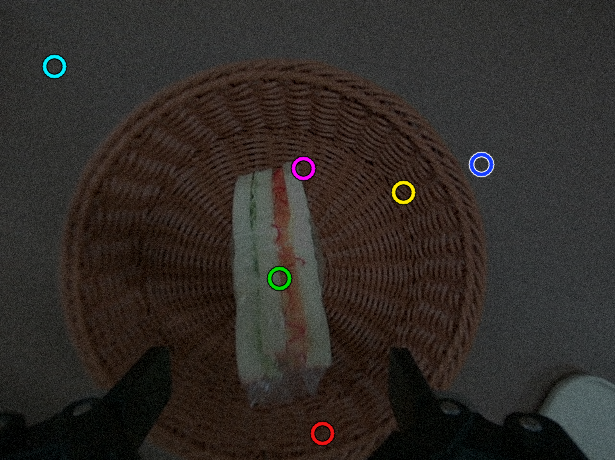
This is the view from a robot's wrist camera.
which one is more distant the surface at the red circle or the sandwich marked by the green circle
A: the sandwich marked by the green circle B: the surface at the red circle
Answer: B
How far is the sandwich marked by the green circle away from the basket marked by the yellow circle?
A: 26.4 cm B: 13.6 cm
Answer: B
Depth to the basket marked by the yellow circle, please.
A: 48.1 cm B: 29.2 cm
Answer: B
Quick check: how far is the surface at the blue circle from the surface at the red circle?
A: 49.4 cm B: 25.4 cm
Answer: B
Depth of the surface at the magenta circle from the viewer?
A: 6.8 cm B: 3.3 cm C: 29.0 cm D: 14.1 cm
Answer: C
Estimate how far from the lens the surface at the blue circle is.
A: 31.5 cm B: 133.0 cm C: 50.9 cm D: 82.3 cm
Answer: A
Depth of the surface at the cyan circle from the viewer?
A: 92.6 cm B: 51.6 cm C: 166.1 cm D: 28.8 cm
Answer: D
